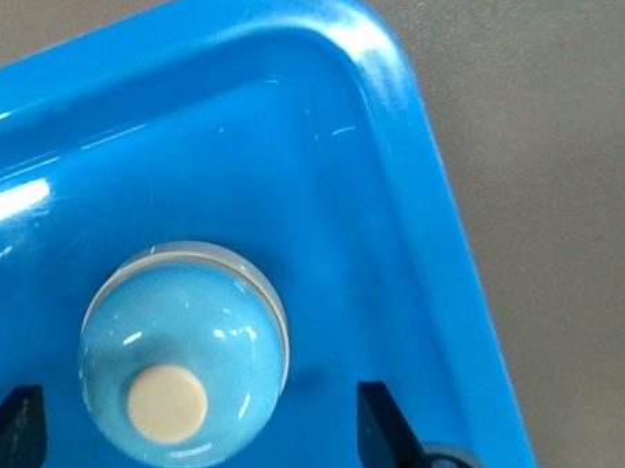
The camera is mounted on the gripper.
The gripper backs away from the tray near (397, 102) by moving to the left.
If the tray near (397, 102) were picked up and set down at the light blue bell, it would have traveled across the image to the left.
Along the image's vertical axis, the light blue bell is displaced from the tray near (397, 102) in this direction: down.
